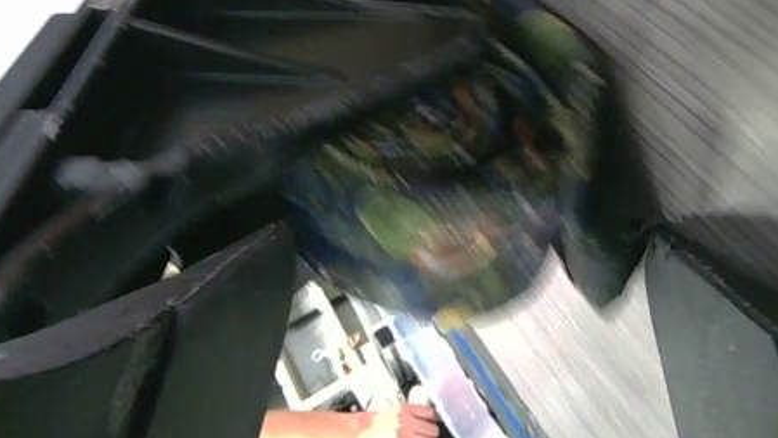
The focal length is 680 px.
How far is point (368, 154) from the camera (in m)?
0.15
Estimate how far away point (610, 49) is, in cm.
13.4
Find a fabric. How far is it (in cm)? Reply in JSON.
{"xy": [432, 213], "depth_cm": 14.6}
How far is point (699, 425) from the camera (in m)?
0.11
